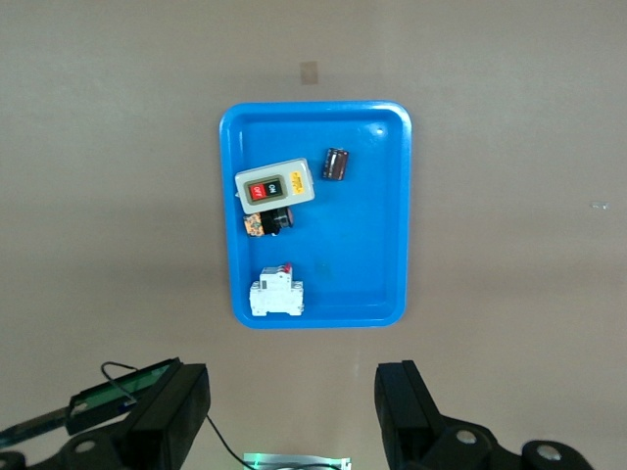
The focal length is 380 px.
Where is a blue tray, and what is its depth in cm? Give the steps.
Pixel: (345, 245)
Endpoints: (314, 102), (318, 327)
Apparent size = √((318 - 314)² + (327 - 102)²) = 225 px
Actual size ≈ 33.1 cm
Distance = focal length · actual size / apparent size = 380 · 33.1 / 225 = 55.9 cm
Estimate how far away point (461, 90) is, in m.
0.531
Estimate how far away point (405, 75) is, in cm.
52.7
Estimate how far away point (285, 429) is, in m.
0.666
